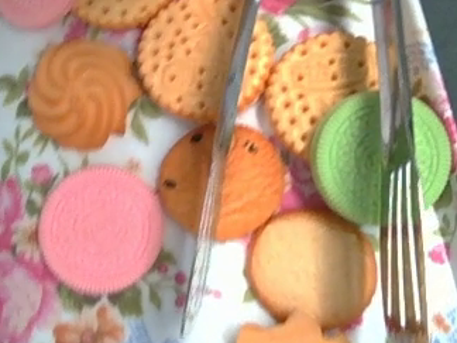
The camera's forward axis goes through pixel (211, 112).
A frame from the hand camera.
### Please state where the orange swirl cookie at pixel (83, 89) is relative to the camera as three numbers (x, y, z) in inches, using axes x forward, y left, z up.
8.5, 1.8, 0.3

